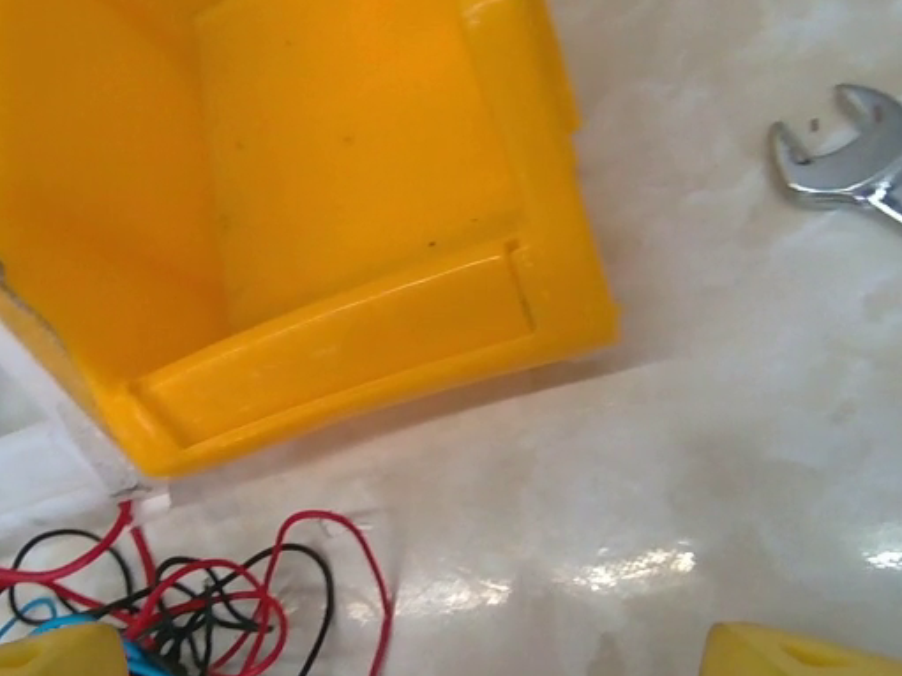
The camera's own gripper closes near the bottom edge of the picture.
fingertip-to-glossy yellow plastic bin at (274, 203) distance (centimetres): 16
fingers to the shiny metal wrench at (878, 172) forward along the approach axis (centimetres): 8
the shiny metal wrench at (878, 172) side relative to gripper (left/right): right
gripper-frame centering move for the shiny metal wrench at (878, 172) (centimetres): 10 right and 5 up
